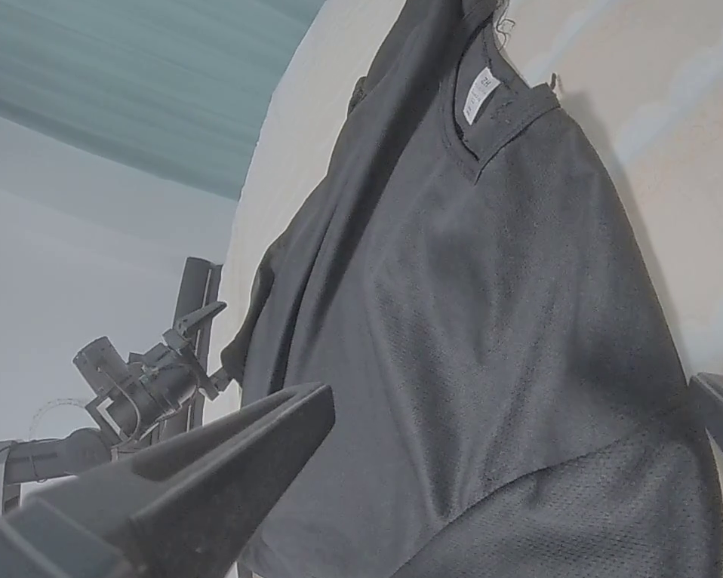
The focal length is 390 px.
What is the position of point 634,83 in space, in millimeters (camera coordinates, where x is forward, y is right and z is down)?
(108, 100, -76)

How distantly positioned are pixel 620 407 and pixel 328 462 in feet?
0.761

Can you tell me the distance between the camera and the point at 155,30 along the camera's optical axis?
1.585 metres

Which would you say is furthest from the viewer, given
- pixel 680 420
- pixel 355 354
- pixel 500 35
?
pixel 355 354

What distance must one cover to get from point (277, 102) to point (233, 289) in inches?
27.69

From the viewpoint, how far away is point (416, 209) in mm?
238

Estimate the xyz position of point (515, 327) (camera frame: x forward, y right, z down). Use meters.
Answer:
(0.150, 0.060, 0.017)

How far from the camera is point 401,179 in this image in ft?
0.884

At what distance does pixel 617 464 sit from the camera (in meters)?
0.098

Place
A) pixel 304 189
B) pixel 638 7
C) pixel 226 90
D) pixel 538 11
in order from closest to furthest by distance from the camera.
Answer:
pixel 638 7 → pixel 538 11 → pixel 304 189 → pixel 226 90

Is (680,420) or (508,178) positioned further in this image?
(508,178)

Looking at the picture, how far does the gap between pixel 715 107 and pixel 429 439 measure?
0.180 metres

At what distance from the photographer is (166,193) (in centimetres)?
255.8

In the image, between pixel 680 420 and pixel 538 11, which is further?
pixel 538 11

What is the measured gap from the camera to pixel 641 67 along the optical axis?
0.104m

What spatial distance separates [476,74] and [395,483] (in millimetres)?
237

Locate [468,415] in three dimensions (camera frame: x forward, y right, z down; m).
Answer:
(0.168, 0.043, 0.056)

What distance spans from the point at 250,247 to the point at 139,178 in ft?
7.122

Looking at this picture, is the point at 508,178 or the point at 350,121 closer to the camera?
the point at 508,178

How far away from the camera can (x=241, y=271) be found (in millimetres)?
858

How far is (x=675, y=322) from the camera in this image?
9.2 centimetres

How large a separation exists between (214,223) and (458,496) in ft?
9.046

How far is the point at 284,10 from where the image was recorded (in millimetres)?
1467
